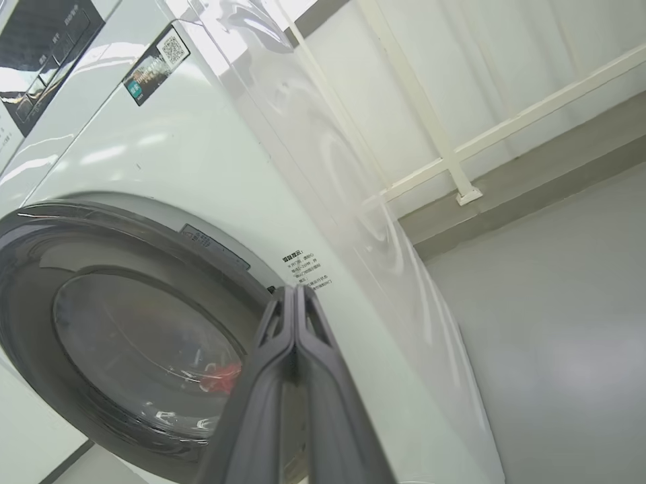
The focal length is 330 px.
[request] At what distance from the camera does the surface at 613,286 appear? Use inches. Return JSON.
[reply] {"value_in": 26.7}
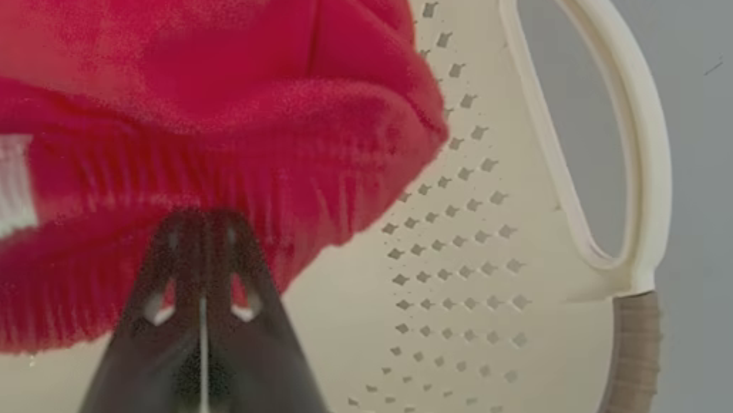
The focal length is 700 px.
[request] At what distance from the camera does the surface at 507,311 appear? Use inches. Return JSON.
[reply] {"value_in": 8.6}
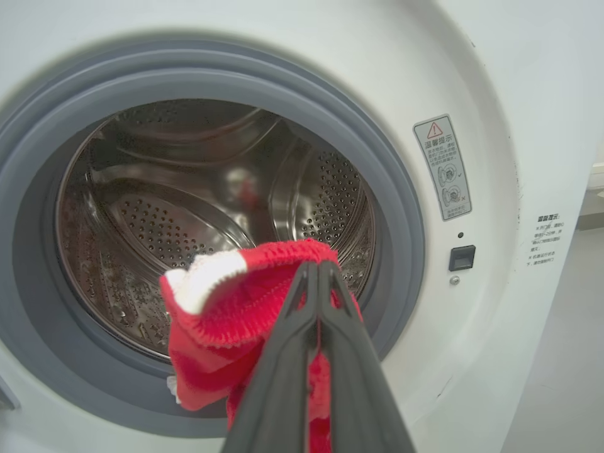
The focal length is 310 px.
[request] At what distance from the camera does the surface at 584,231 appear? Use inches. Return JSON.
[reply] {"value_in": 46.3}
